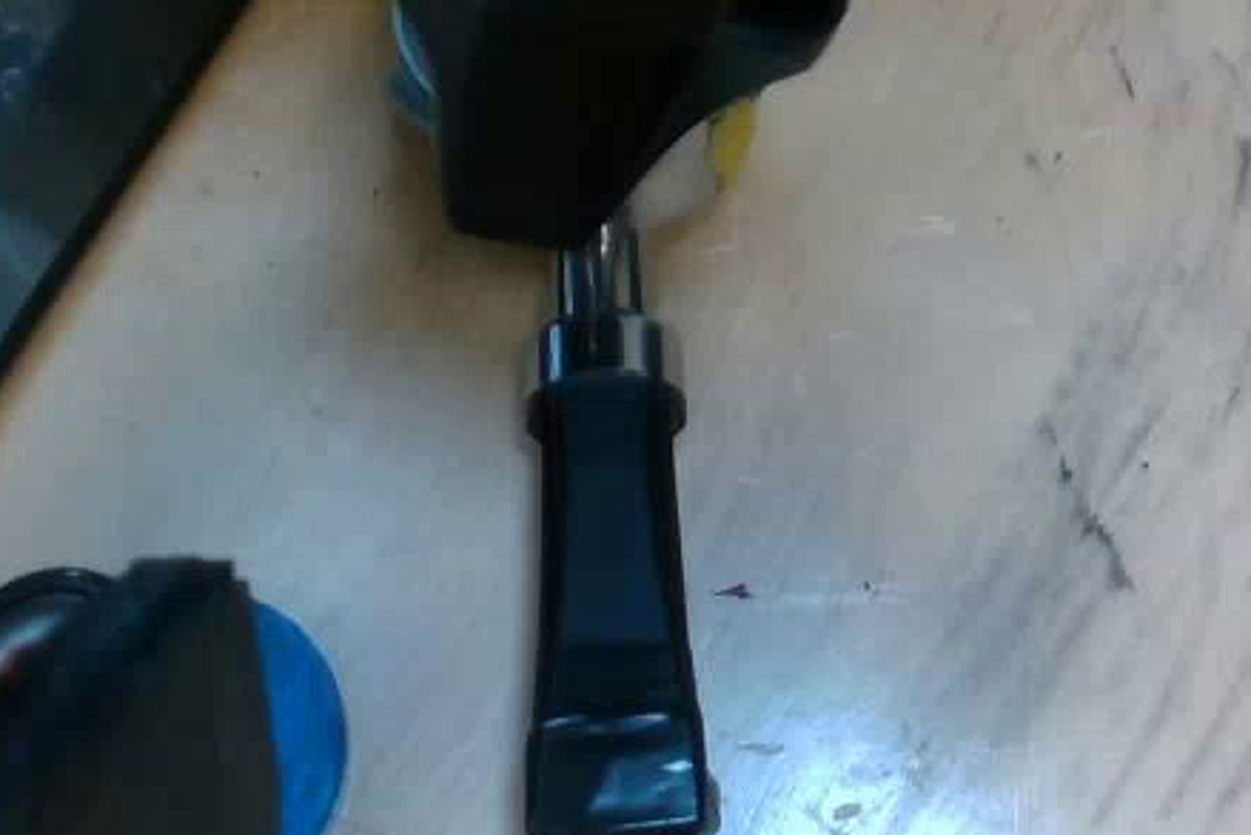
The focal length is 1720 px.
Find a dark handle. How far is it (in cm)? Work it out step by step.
Position in the image: (619, 773)
Edges: (542, 618), (685, 618)
Size in pixels = 685 - 542 = 143 px
Physical size ≈ 2.1 cm
Distance from the camera = focal length * physical size / size in pixels = 1720 * 2.1 / 143 = 25.3 cm
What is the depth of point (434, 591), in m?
0.278
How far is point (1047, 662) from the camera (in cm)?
28.3
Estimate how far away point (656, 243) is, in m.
0.307
